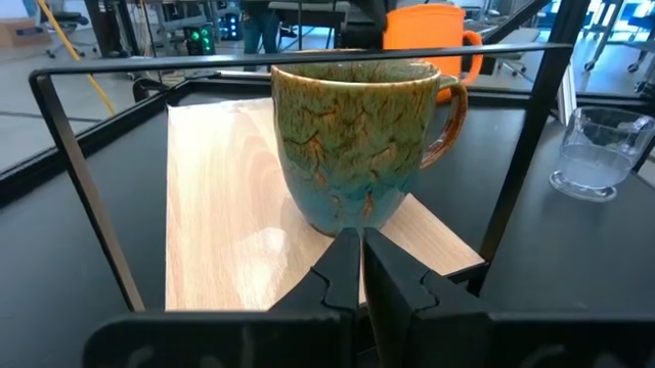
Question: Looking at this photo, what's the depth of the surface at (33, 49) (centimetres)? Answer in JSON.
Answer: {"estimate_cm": 528.4}

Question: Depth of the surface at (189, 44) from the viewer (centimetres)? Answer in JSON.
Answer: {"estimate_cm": 506.0}

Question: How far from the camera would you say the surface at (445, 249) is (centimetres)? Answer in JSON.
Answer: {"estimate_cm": 23.3}

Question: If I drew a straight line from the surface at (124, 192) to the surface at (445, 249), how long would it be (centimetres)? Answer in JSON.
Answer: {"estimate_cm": 35.6}

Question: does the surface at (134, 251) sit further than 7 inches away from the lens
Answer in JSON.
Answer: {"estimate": true}

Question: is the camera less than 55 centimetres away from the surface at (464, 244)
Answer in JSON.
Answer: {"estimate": true}

